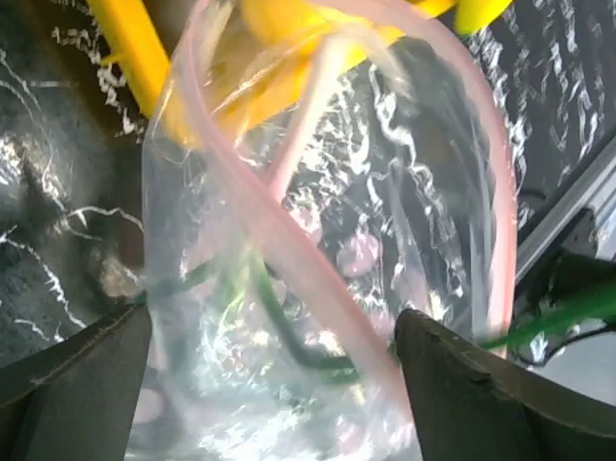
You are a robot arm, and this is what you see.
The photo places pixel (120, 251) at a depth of 27 centimeters.
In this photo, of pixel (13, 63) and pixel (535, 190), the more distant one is pixel (535, 190).
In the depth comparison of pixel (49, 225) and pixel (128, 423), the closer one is pixel (128, 423).
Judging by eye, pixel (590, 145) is 61 centimeters from the camera.
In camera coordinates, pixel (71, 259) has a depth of 25 centimeters.
